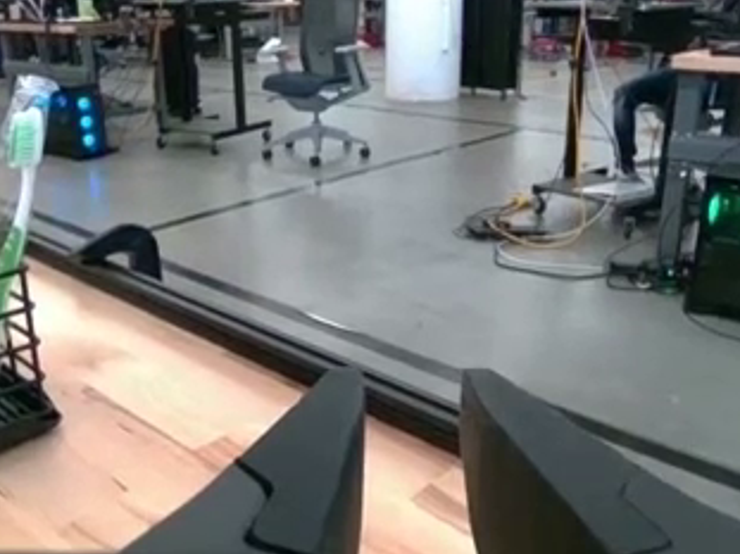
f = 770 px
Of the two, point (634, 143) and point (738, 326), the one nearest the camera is point (738, 326).
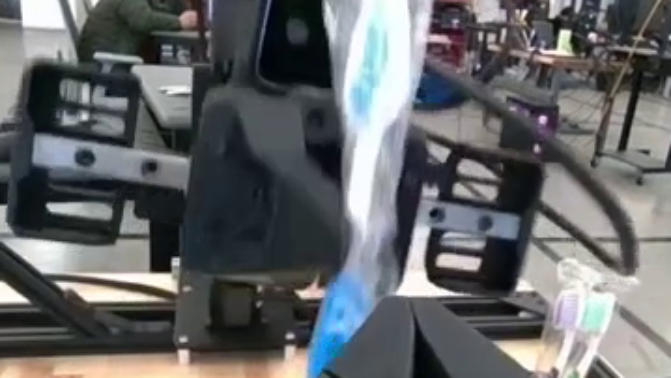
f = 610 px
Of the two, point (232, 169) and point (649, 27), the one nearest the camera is point (232, 169).
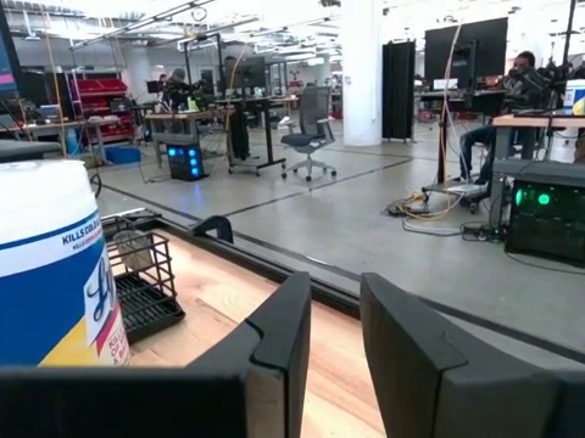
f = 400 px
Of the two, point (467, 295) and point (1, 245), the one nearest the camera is point (1, 245).
